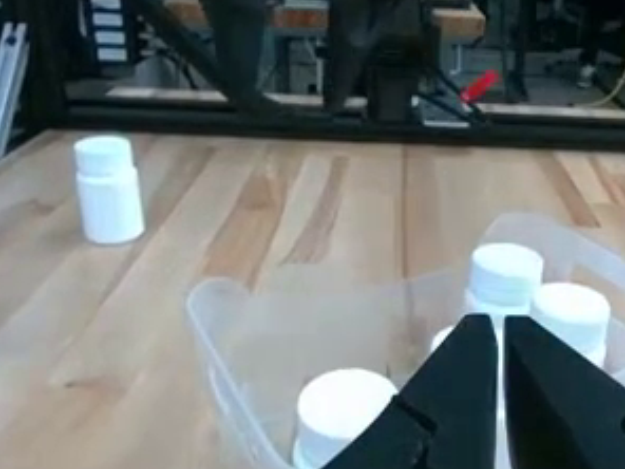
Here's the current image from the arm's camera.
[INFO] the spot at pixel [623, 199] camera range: 60.1 cm
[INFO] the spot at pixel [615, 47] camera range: 382.8 cm
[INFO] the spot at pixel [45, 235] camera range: 55.4 cm
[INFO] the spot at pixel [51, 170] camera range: 68.3 cm
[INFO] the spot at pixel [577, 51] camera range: 399.8 cm
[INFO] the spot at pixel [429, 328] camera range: 41.2 cm
